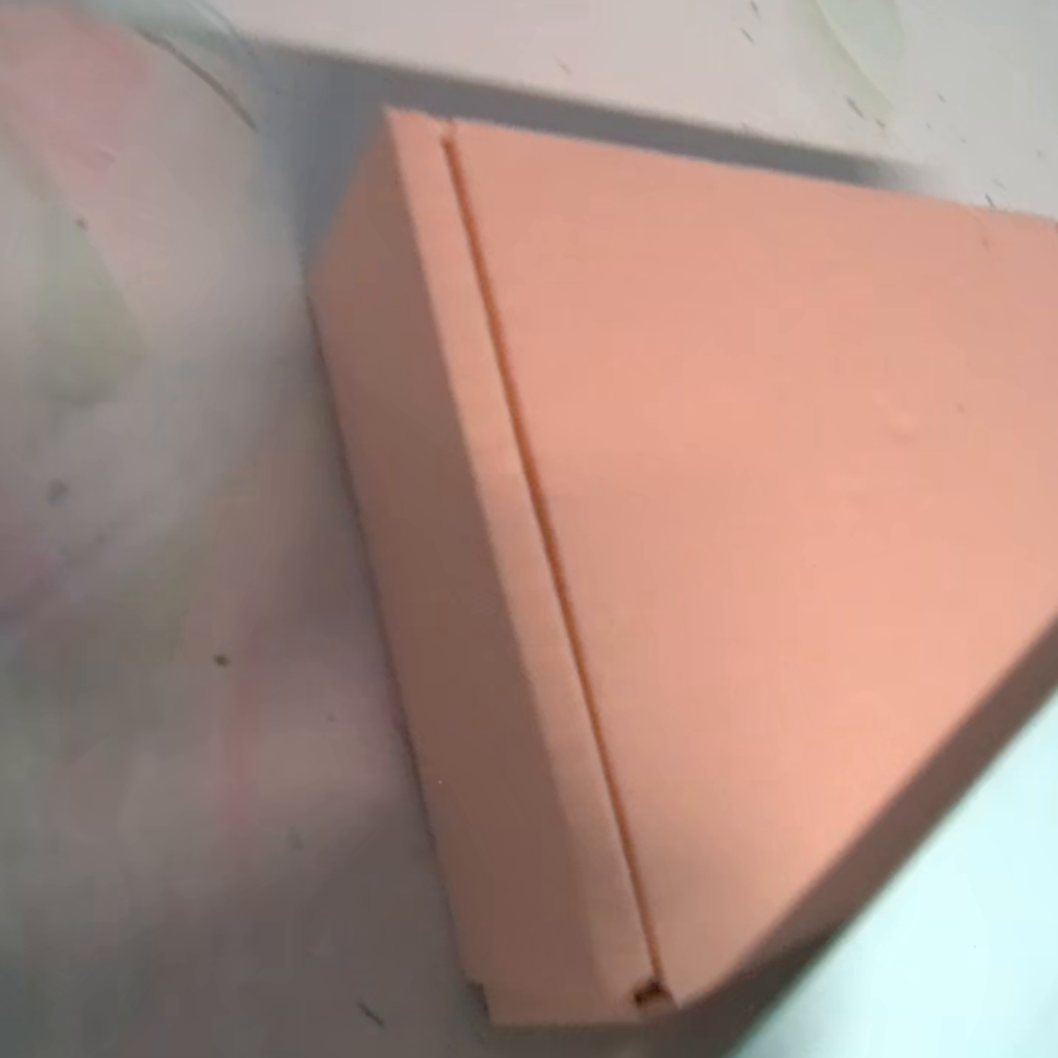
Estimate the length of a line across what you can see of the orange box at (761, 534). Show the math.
Physical size ≈ 10.2 cm
Edges: (674, 156), (849, 914)
Size in pixels = √((849 - 674)² + (914 - 156)²) = 778 px
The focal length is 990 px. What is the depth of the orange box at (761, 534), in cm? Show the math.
Depth = focal length · physical size / size in pixels = 990 · 10.2 / 778 = 13.0 cm
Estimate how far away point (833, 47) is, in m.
0.241
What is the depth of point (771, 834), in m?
0.129
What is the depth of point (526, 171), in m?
0.126
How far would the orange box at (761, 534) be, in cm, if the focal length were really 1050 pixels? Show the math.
Depth = focal length · physical size / size in pixels = 1050 · 10.2 / 778 = 13.8 cm
